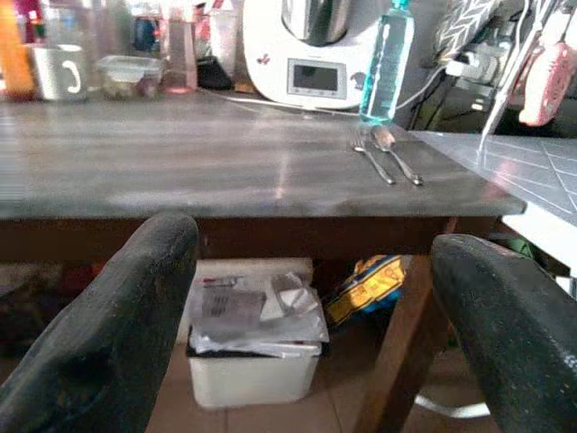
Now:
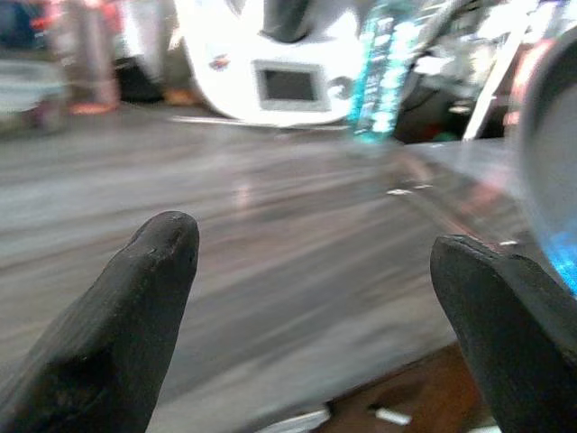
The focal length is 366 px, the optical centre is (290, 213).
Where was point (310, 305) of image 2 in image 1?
[244, 182]
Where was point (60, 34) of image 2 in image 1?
[165, 40]
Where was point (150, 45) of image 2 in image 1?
[227, 49]
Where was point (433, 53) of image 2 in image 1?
[464, 58]
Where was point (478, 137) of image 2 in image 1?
[491, 133]
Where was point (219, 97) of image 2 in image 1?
[262, 85]
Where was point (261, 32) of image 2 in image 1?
[301, 38]
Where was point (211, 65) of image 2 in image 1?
[257, 61]
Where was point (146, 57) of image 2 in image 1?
[223, 57]
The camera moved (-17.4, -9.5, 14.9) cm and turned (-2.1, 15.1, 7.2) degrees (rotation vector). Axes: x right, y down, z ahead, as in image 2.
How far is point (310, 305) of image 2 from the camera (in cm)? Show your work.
In image 1: (244, 182)
Lens distortion: small
With the camera's turn undone = (244, 182) rotated by (2.1, -15.1, -7.2) degrees = (135, 178)
Parallax in x = 135 - 310 = -175 px
Pixels from centre = 135 - 290 = -155 px
Depth = (focal length * move right - pixels from centre * move ahead) / parallax = (366 * (-17.4) - (-155) * 14.9) / (-175) = (-6368.4 - (-2309.5)) / (-175) = -4058.9 / (-175) = 23.2 cm
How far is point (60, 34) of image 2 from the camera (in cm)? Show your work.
In image 1: (165, 40)
Lens distortion: small
With the camera's turn undone = (165, 40) rotated by (2.1, -15.1, -7.2) degrees = (13, 22)
Parallax in x = 13 - 60 = -47 px
Pixels from centre = 13 - 290 = -277 px
Depth = (focal length * move right - pixels from centre * move ahead) / parallax = (366 * (-17.4) - (-277) * 14.9) / (-47) = (-6368.4 - (-4127.3)) / (-47) = -2241.1 / (-47) = 47.7 cm
